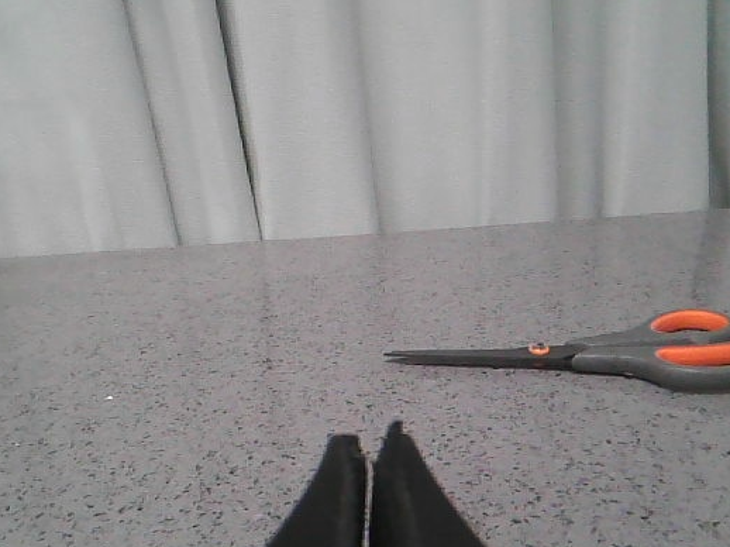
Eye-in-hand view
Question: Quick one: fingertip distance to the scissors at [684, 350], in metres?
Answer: Approximately 0.274 m.

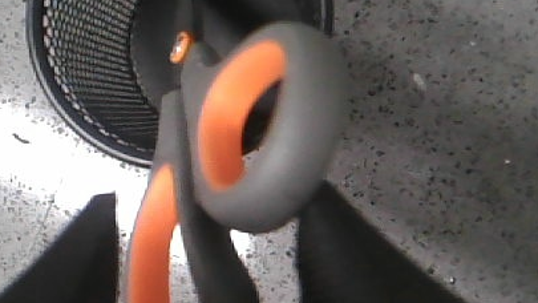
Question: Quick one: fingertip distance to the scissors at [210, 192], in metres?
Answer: Approximately 0.020 m.

